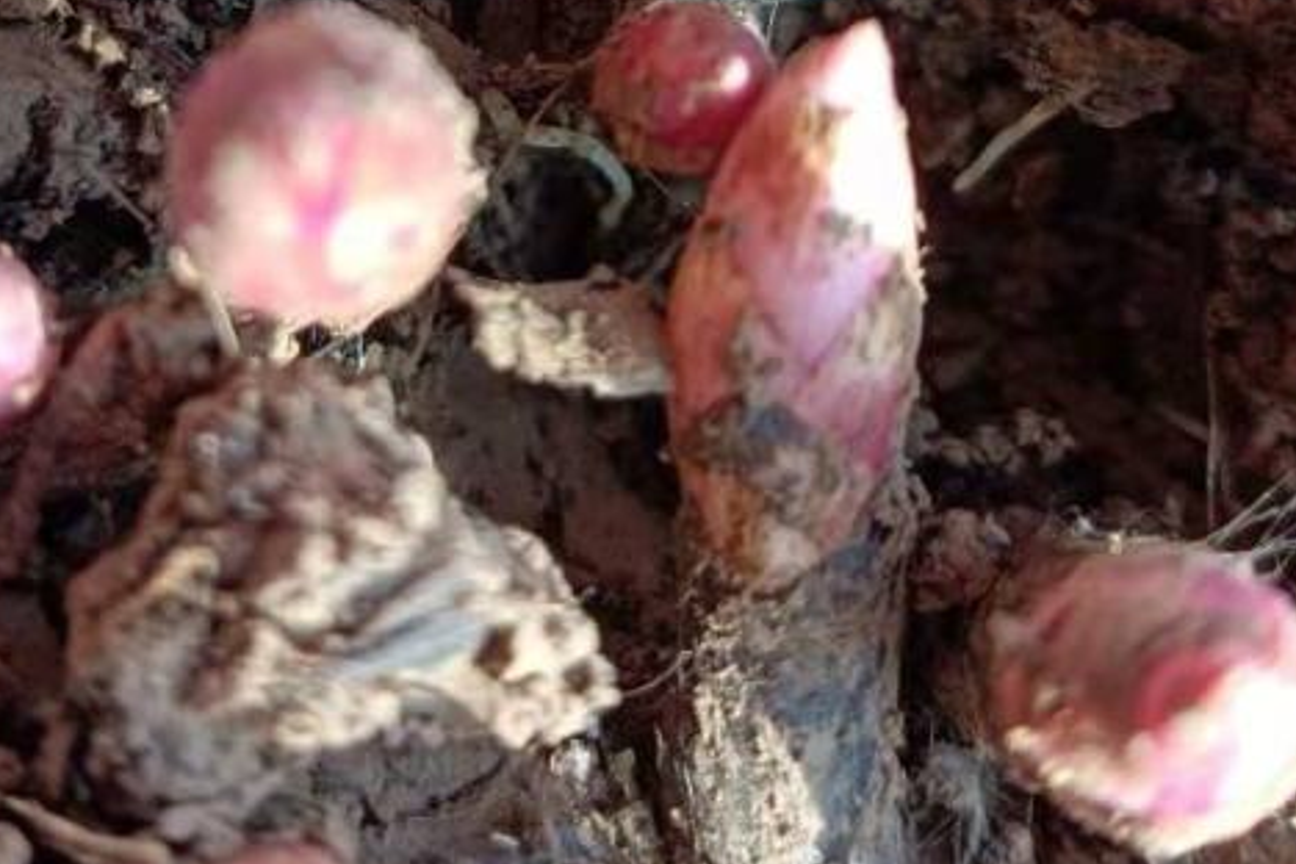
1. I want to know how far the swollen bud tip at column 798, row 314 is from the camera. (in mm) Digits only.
224
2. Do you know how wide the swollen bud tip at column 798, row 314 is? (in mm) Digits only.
16
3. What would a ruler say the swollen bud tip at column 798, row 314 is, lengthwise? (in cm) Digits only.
3.6
